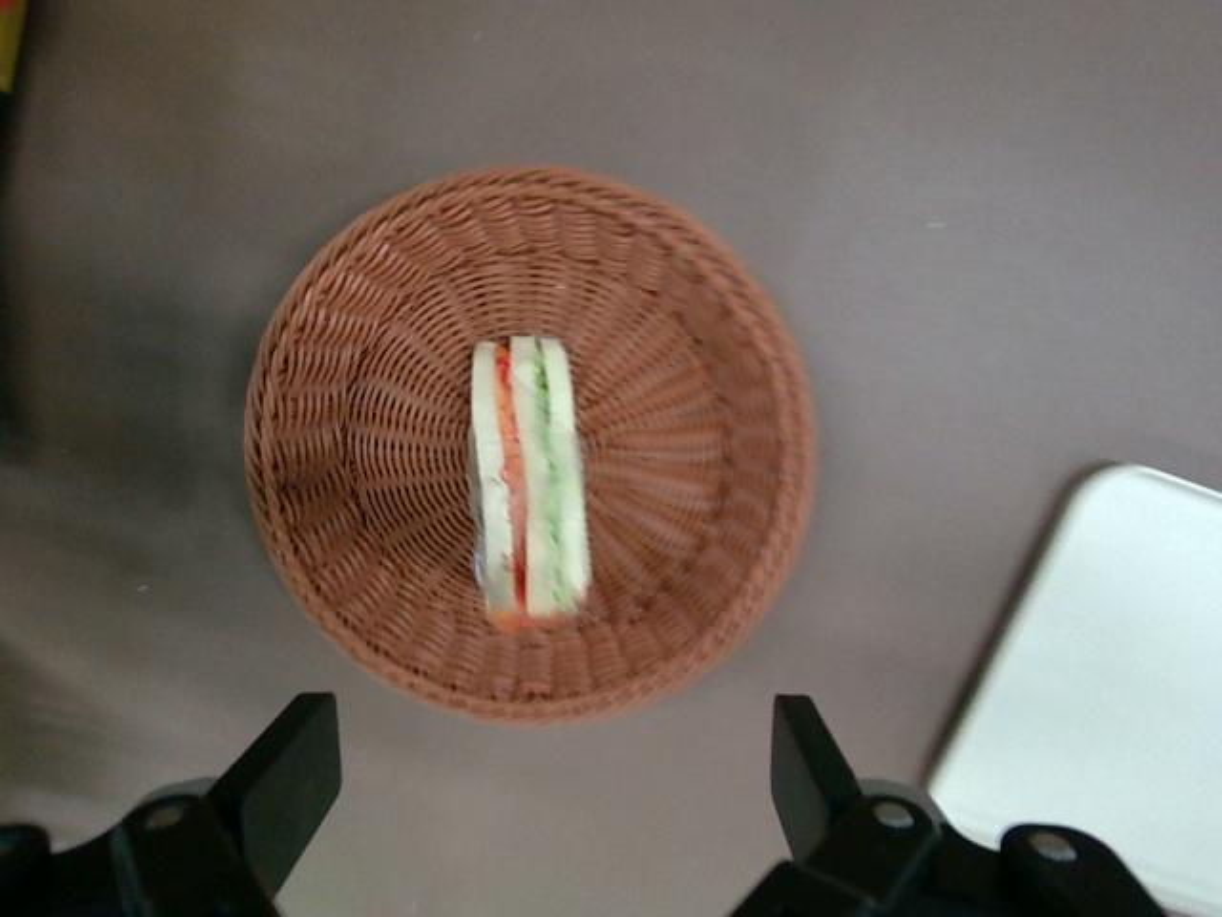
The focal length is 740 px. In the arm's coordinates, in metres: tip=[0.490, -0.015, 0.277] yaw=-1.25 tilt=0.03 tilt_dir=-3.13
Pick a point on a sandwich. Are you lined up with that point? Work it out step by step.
Sandwich: at (527, 478)
Where the gripper would land: (596, 471)
Gap right in the picture ~ -0.030 m
Gap up in the picture ~ 0.012 m
Picture right, in the arm's axes = (cos(yaw), sin(yaw)) = (cos(-1.25), sin(-1.25)) = (0.315, -0.949)
Picture up, in the arm's axes = (-sin(yaw), cos(yaw)) = (0.949, 0.315)
Move = gap right * picture right + gap up * picture up = -0.030 * (0.315, -0.949) + 0.012 * (0.949, 0.315) = (0.002, 0.032) m
Goal = tip + move = (0.490, -0.015) + (0.002, 0.032) = (0.492, 0.017) m
Distance to move = sqrt(0.002**2 + 0.032**2) = 0.032 m
Lined up (within 0.02 m)? 0.032 >= 0.02, so no
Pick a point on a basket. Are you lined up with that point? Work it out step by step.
Basket: at (707, 344)
Where the gripper would land: (596, 471)
Gap right in the picture ~ 0.062 m
Gap up in the picture ~ 0.071 m
Picture right, in the arm's axes = (cos(yaw), sin(yaw)) = (cos(-1.25), sin(-1.25)) = (0.315, -0.949)
Picture up, in the arm's axes = (-sin(yaw), cos(yaw)) = (0.949, 0.315)
Move = gap right * picture right + gap up * picture up = 0.062 * (0.315, -0.949) + 0.071 * (0.949, 0.315) = (0.087, -0.036) m
Goal = tip + move = (0.490, -0.015) + (0.087, -0.036) = (0.577, -0.051) m
Distance to move = sqrt(0.087**2 + (-0.036)**2) = 0.094 m
Lined up (within 0.02 m)? 0.094 >= 0.02, so no
